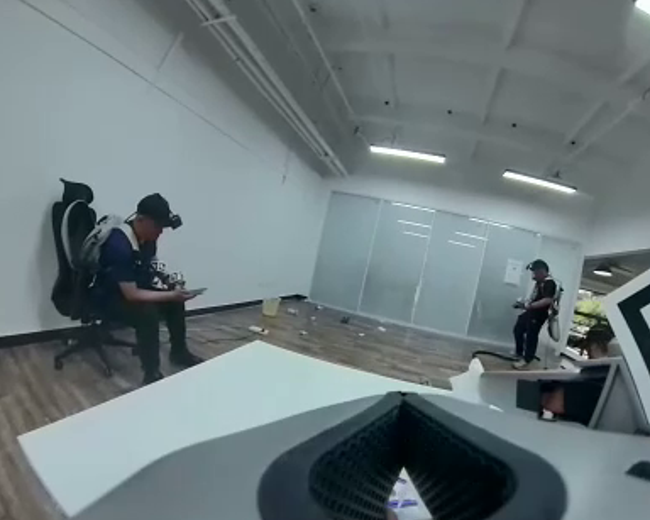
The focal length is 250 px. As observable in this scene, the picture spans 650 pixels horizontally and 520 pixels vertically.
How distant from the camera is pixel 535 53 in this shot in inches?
65.86

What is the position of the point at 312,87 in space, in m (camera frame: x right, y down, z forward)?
(-0.304, -2.567, 3.529)

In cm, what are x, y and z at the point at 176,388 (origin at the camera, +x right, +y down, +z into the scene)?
(-27.0, 21.7, 41.4)

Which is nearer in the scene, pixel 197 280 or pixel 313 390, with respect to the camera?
pixel 313 390

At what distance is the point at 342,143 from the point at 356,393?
16.258 feet

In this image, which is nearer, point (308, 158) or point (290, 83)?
point (290, 83)

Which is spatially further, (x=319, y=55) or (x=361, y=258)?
(x=361, y=258)

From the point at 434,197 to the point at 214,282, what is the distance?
380.8 centimetres

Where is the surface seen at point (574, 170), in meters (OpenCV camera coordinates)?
(4.136, -1.671, 2.924)

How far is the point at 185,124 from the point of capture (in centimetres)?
231.4

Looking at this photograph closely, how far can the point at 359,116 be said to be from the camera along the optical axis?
3918 millimetres

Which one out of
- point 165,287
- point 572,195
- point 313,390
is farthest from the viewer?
point 572,195

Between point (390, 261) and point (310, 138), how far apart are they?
2467 millimetres

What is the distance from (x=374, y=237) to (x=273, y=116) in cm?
263.0

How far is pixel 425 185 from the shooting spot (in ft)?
14.525

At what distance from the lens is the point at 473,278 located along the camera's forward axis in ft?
13.027

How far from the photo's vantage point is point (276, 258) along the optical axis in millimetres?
4122

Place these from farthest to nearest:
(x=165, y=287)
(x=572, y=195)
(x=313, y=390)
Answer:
(x=572, y=195) → (x=165, y=287) → (x=313, y=390)

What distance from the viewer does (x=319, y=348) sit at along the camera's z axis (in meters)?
2.633

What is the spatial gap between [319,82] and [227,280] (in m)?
2.878

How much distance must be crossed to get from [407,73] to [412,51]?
0.536m

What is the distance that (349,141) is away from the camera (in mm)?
4756

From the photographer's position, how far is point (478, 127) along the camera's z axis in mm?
3179
